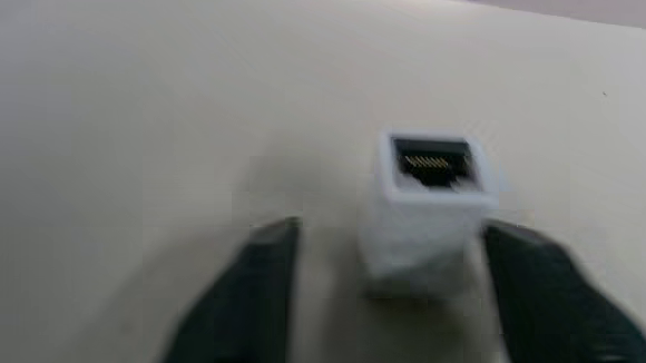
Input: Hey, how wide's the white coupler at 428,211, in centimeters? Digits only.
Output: 2.4
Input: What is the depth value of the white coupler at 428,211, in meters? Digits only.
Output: 0.086
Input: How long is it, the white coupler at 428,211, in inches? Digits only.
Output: 1.4
